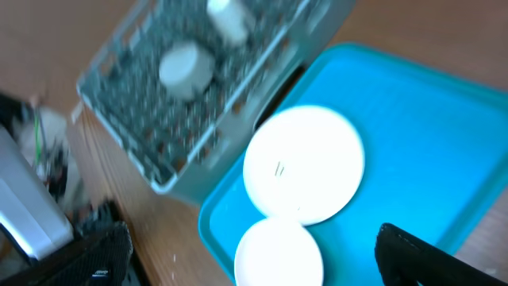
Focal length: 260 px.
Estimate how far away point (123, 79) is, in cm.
63.4
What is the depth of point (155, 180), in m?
0.411
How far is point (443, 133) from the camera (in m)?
0.330
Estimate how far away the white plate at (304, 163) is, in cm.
40.4
